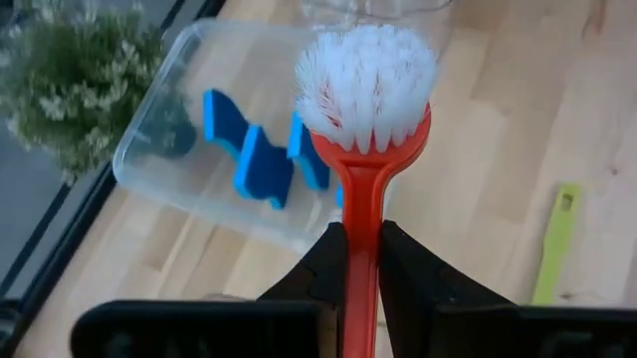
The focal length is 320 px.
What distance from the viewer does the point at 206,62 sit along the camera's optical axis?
1.670 ft

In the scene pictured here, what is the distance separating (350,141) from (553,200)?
1.115ft

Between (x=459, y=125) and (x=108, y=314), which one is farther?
(x=459, y=125)

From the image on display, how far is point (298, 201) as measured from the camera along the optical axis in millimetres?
403

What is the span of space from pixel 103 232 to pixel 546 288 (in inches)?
21.46

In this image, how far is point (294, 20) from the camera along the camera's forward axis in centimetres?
49.9

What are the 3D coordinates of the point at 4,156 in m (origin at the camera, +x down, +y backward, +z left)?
(-0.041, -0.503, 0.499)

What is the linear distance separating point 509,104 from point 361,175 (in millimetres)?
366

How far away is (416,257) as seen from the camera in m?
0.077

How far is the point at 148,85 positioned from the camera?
32.6cm

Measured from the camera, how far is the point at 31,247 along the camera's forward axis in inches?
17.38

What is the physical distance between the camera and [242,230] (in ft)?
1.330

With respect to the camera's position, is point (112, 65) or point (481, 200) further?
point (481, 200)

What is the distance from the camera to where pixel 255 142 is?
1.067 ft

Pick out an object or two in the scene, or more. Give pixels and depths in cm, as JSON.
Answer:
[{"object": "red brush", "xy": [364, 158], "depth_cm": 10.5}]

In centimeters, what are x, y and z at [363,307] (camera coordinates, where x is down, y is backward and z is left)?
(3.6, -9.2, -1.2)

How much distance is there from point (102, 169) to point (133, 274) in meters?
0.169

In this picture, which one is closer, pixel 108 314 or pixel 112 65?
pixel 108 314
